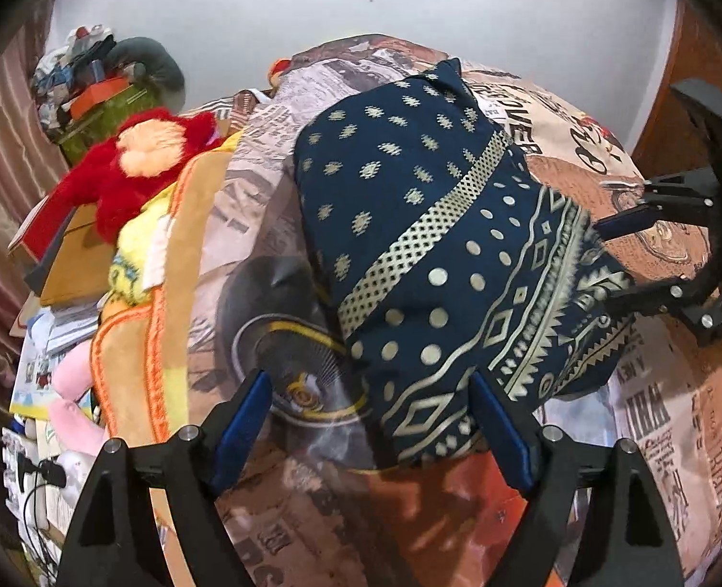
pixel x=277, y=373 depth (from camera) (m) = 0.16
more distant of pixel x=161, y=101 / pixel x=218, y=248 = pixel x=161, y=101
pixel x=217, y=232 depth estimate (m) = 0.18
